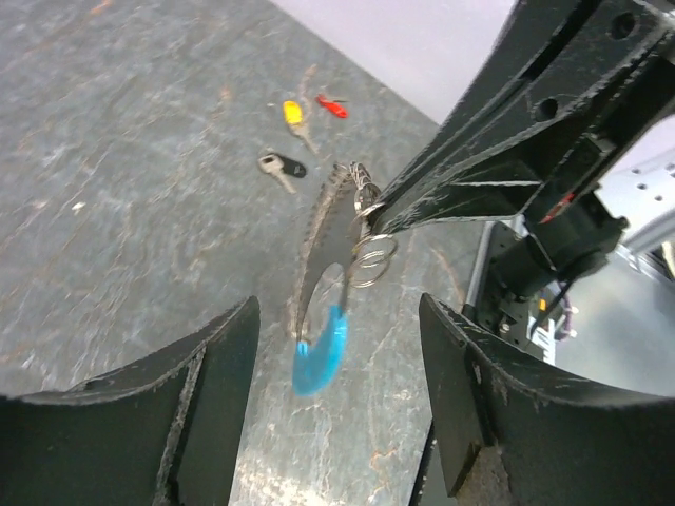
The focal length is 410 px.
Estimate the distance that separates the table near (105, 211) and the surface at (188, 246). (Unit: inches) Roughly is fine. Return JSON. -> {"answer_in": 3}
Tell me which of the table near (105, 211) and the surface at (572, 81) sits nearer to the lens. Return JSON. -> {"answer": "surface at (572, 81)"}
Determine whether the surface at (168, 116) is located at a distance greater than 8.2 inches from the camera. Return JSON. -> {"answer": true}
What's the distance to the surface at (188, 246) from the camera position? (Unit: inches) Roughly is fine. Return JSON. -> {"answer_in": 14}
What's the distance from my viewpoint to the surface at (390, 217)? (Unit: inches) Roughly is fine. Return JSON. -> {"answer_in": 7}
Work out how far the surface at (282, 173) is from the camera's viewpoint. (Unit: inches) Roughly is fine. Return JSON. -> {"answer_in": 18}
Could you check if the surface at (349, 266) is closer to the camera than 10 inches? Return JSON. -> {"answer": true}
